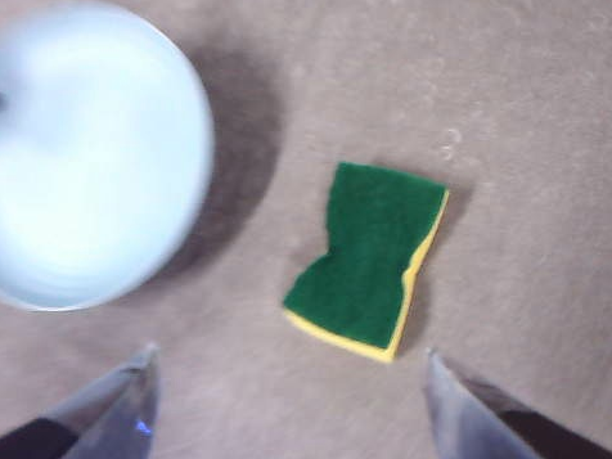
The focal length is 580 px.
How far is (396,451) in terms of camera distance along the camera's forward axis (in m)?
0.310

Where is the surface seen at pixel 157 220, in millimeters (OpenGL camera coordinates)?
(-102, 6, -395)

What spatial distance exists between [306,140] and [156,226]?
11.8 cm

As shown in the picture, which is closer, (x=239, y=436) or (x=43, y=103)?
(x=239, y=436)

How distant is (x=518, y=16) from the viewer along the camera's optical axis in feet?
1.242

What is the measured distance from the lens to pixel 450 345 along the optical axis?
32.0 centimetres

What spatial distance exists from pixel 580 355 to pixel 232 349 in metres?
0.198

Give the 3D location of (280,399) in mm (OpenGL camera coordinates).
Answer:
(-15, -101, -341)

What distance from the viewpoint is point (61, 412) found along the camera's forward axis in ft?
0.329

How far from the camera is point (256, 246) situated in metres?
0.383

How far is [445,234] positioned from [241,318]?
137 mm

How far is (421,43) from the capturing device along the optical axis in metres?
0.395

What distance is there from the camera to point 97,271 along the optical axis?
1.284 ft

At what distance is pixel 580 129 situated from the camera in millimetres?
339

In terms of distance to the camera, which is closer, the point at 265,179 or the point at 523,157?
the point at 523,157

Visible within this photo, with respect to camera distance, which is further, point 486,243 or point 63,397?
point 63,397

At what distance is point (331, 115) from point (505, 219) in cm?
13.7
